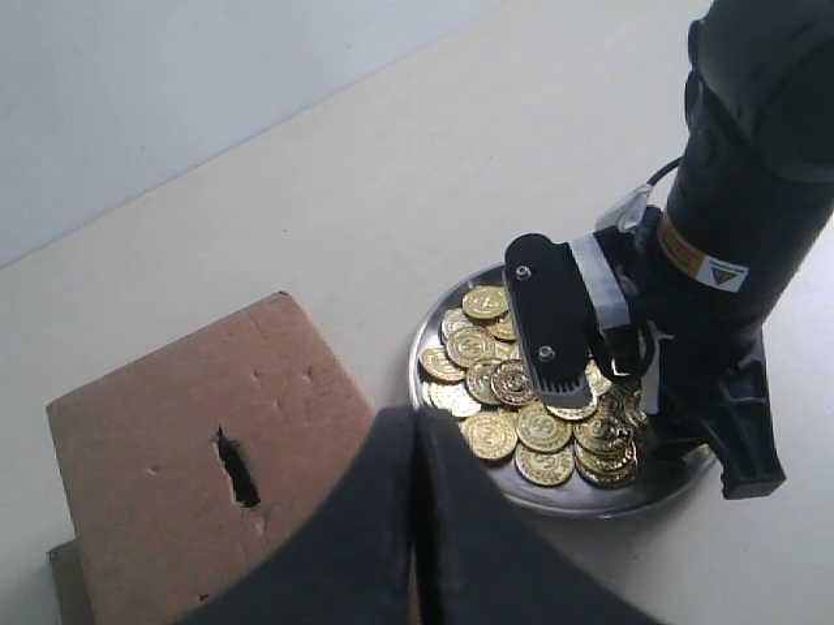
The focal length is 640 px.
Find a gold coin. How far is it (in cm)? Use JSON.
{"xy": [545, 469], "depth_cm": 37.8}
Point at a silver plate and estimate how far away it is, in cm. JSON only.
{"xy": [658, 482], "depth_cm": 36.3}
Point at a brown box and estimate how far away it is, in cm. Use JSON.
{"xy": [166, 534], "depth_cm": 26.5}
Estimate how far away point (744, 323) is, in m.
0.290
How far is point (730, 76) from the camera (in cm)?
22.0
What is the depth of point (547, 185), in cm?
57.5
